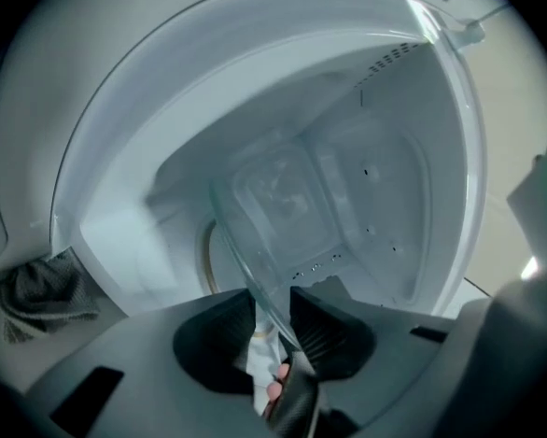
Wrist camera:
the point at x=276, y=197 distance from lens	280 mm.
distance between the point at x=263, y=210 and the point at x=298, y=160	120 mm.
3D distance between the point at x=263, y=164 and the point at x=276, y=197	69 mm.
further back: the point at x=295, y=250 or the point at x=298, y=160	The point at x=295, y=250.
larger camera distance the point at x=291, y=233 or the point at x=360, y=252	The point at x=291, y=233.
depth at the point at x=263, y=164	251 mm.
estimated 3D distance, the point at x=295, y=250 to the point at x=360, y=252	137 mm.
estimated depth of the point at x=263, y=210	287 mm.
